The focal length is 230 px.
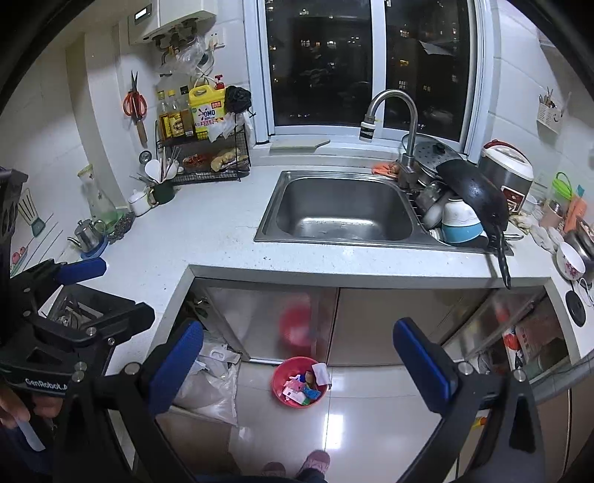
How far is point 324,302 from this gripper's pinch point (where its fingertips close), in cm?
45.2

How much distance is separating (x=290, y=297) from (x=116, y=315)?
0.481 metres

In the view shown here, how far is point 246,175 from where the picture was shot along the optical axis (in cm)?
81.1

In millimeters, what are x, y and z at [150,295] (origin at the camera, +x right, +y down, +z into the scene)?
(-332, 94, 424)

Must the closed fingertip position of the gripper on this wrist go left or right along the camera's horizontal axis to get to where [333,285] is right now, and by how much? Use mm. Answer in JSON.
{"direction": "right", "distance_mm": 73}

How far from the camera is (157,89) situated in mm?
592

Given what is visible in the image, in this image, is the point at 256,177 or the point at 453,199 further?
the point at 256,177

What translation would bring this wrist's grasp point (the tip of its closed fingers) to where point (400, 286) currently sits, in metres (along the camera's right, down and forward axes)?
(0.221, 0.035, 0.331)

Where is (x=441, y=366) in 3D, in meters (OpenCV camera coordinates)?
(0.053, 0.041, 0.064)

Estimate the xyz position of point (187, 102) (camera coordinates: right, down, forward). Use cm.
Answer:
(-41.4, -56.2, 63.1)

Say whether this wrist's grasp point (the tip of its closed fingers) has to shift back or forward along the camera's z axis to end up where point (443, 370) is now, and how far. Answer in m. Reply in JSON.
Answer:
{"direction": "back", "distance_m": 0.068}

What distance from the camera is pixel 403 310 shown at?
0.573m

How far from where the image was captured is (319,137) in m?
0.842

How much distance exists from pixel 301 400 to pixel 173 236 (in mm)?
819

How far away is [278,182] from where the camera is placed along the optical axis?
748 millimetres

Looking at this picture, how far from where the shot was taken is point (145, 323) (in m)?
0.107

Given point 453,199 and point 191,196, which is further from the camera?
point 191,196

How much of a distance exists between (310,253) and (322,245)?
3.8cm

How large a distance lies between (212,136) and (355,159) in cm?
53.4

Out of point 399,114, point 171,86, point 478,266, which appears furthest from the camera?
point 399,114

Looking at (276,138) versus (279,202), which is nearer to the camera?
(279,202)

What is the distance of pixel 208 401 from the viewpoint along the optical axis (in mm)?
733

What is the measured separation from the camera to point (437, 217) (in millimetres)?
562

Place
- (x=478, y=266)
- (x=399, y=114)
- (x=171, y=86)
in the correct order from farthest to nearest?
(x=399, y=114) → (x=171, y=86) → (x=478, y=266)

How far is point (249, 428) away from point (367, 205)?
1084mm

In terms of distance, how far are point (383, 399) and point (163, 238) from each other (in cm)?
111.0

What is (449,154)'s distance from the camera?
2.202ft
